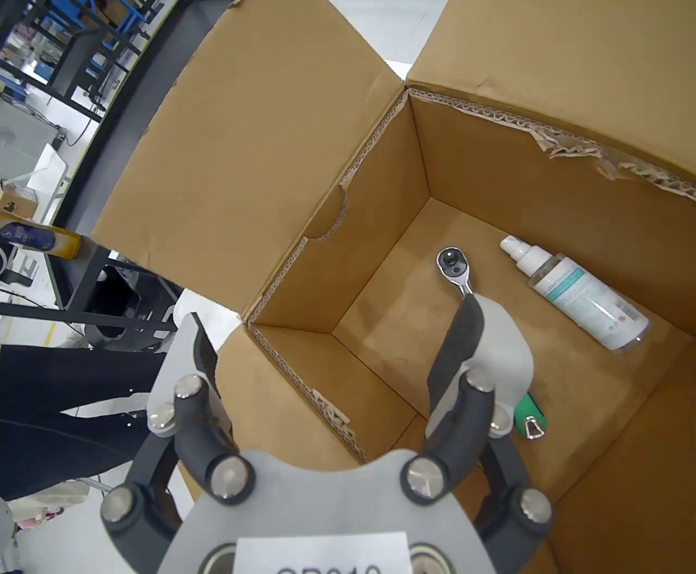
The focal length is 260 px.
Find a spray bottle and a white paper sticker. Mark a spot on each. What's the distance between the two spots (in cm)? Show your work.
Spray bottle: at (576, 292), depth ≈ 21.4 cm
White paper sticker: at (361, 553), depth ≈ 4.7 cm
Gap in the image plane ≈ 20.8 cm
Depth gap = 21.4 − 4.7 = 16.7 cm
Distance = √(gap in the image plane² + depth gap²) = √(20.8² + 16.7²) = 26.7 cm
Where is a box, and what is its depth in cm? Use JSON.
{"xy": [547, 122], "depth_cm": 14.8}
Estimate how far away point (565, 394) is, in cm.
23.4
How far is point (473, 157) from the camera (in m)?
0.211
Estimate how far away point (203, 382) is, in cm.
8.1
